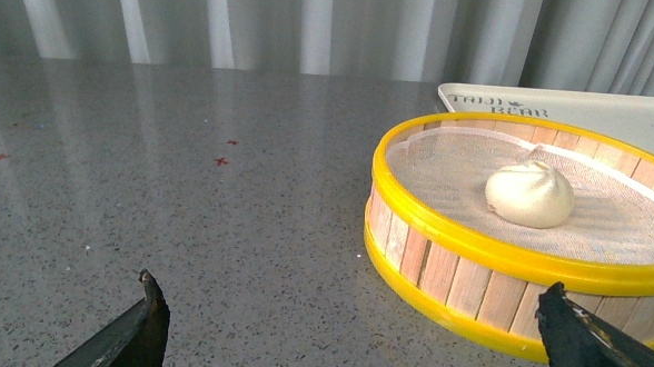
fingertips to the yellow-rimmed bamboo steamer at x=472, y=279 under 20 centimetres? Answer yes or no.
yes
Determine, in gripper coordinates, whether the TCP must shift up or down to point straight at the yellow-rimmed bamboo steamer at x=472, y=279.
down
